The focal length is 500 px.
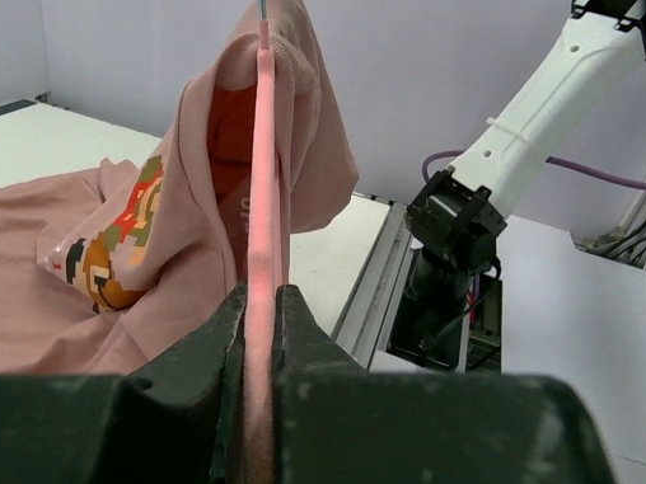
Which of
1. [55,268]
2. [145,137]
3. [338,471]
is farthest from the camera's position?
[145,137]

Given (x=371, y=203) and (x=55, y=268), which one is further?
(x=371, y=203)

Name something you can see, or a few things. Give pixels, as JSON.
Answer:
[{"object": "pink bar", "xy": [261, 196]}]

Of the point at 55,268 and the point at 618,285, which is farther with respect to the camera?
the point at 618,285

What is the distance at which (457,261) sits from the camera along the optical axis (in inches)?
19.75

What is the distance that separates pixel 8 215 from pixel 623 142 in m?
0.80

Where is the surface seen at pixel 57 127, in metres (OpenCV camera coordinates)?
(-0.440, -0.190, 0.794)

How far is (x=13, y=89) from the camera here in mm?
861

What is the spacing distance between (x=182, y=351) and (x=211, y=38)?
31.66 inches

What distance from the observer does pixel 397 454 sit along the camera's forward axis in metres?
0.03

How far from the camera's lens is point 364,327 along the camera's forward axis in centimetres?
53.7

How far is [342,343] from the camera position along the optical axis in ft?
1.67

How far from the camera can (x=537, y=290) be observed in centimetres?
65.3

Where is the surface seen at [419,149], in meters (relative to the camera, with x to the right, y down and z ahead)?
(0.149, -0.145, 0.790)

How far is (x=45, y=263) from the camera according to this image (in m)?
0.48

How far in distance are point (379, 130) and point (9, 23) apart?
2.160ft

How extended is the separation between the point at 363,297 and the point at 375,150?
12.47 inches

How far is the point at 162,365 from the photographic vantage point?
0.08 metres
